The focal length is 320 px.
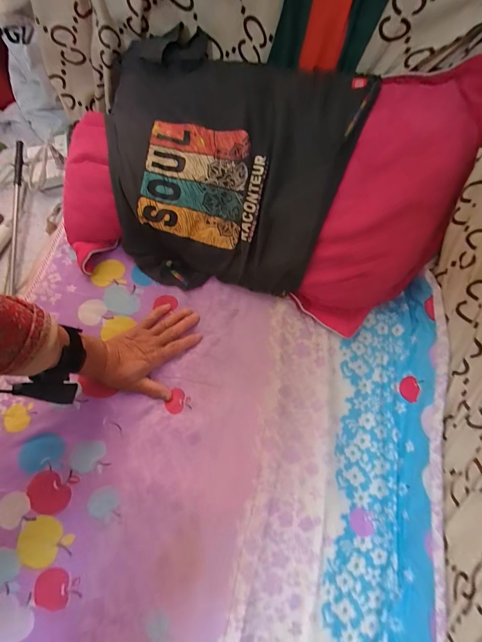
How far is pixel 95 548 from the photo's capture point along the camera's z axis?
0.43 meters

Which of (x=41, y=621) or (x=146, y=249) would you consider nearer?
(x=41, y=621)

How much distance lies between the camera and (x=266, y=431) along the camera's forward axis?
482 mm

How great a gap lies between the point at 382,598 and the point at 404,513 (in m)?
0.11

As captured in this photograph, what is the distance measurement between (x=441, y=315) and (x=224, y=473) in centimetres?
39.1

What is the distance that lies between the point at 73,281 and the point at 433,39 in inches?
26.46

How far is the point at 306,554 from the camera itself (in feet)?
1.40

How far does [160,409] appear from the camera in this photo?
511 millimetres

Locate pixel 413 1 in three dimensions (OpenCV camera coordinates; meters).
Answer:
(0.233, -0.431, 0.430)

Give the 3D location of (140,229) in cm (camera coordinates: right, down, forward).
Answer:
(-17.3, -15.8, 54.9)

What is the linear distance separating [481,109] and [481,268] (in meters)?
0.23

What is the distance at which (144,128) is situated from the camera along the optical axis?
21.69 inches

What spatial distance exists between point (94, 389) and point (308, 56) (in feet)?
2.03

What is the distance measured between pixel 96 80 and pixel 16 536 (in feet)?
2.45

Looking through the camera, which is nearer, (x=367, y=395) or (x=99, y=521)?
(x=99, y=521)

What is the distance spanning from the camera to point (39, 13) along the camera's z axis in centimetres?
55.4

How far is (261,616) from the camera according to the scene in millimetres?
408

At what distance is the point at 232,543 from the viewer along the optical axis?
1.402 feet

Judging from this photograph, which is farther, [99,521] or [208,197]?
[208,197]

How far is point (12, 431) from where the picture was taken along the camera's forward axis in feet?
1.56

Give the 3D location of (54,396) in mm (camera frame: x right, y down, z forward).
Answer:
(-259, 105, 443)
